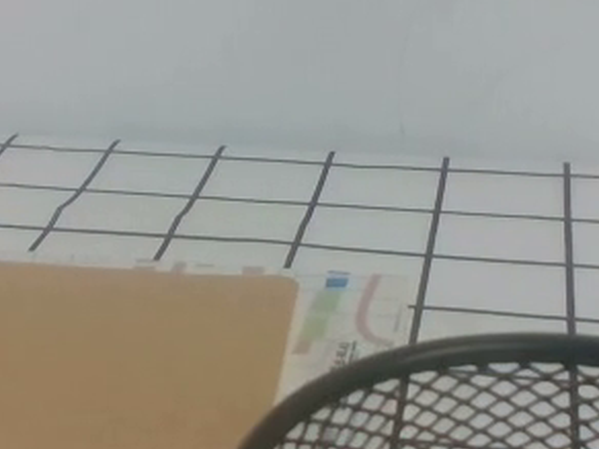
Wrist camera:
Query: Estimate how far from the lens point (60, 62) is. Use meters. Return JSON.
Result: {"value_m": 0.554}
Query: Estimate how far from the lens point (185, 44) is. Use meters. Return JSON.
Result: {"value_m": 0.540}
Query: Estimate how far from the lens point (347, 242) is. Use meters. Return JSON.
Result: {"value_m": 0.458}
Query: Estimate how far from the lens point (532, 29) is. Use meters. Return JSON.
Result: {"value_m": 0.513}
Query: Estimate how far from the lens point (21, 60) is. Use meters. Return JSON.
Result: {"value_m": 0.557}
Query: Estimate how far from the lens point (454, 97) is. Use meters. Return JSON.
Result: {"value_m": 0.530}
